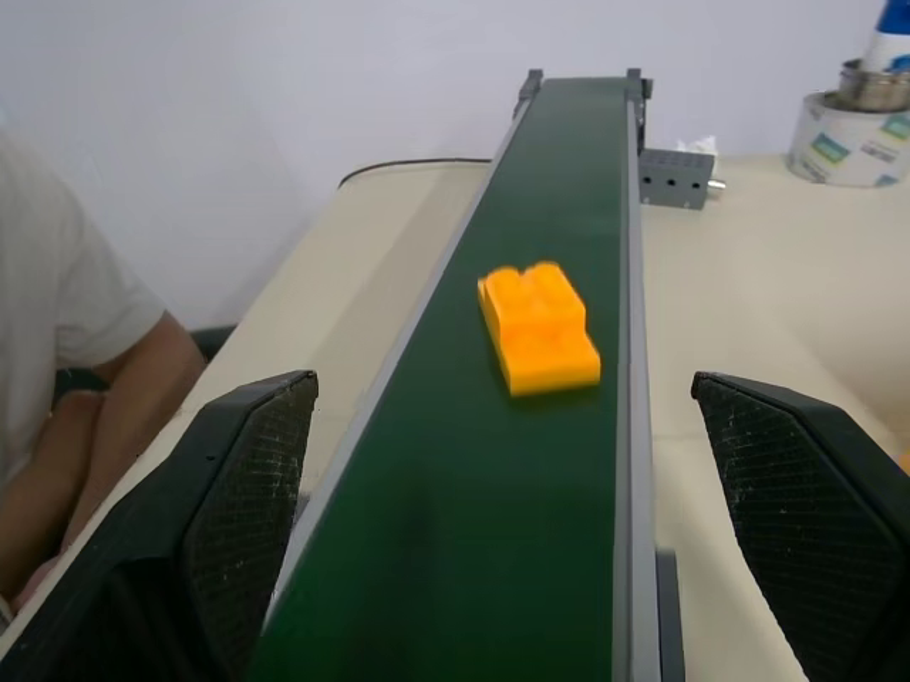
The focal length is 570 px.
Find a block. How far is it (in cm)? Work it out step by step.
Position in the image: (538, 326)
Edge pixels: (492, 342), (586, 315)
Apparent size = sqrt((586 - 492)**2 + (342 - 315)**2) = 98 px
True size ~ 3.2 cm
Distance from the camera = focal length * true size / apparent size = 570 * 3.2 / 98 = 18.6 cm
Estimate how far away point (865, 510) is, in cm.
6.1
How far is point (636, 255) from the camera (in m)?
0.246
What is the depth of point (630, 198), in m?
0.296
